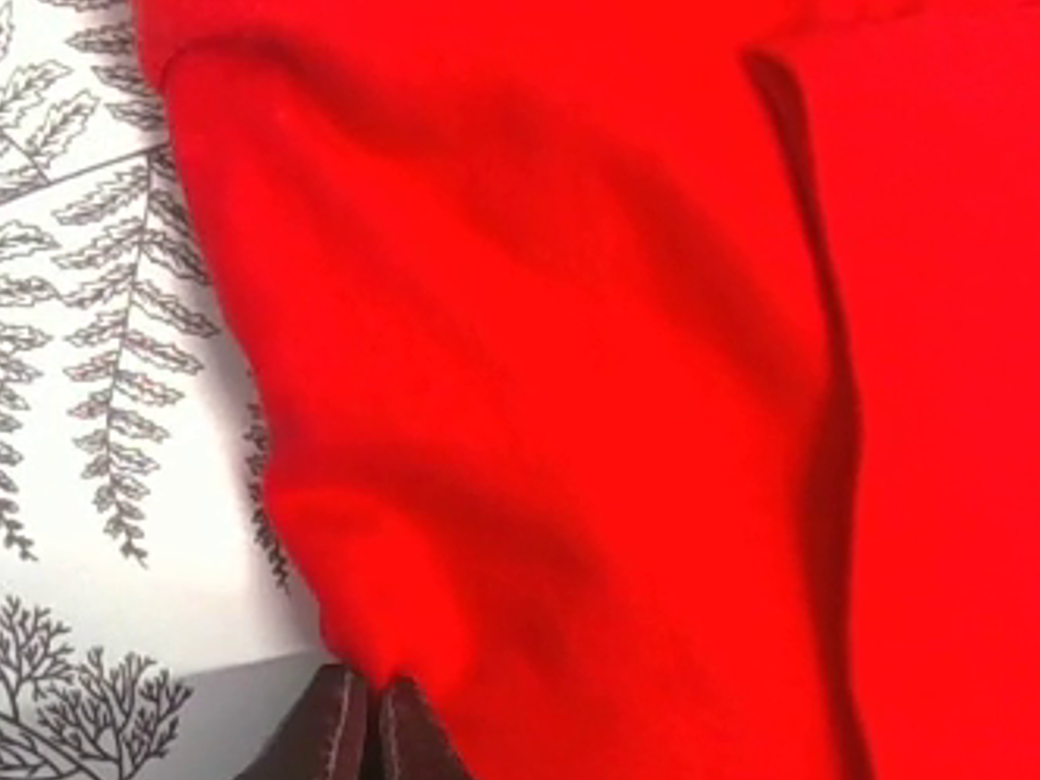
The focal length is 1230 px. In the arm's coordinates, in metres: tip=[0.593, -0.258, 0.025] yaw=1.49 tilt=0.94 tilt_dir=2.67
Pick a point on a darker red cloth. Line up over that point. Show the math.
Darker red cloth: at (800, 239)
Going straight down, the gripper lands at: (365, 698)
Error right in the image ≈ 0.062 m
Error up in the image ≈ 0.060 m
Image right, in the arm's axes = (cos(yaw), sin(yaw)) = (cos(1.49), sin(1.49)) = (0.081, 0.997)
Image up, in the arm's axes = (-sin(yaw), cos(yaw)) = (-0.997, 0.081)
Move = error right × image right + error up × image up = 0.062 × (0.081, 0.997) + 0.060 × (-0.997, 0.081) = (-0.055, 0.067) m
New position = tip + move = (0.593, -0.258) + (-0.055, 0.067) = (0.538, -0.191) m
Length of the move = √((-0.055)² + 0.067²) = 0.087 m
Already lined up (within 0.02 m)? 0.087 ≥ 0.02, so no
